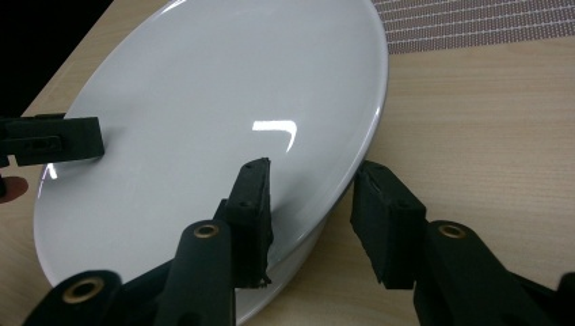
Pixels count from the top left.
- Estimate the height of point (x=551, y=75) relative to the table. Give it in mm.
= 0
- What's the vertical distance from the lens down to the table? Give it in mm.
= 160
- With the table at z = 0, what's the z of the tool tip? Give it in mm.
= 63
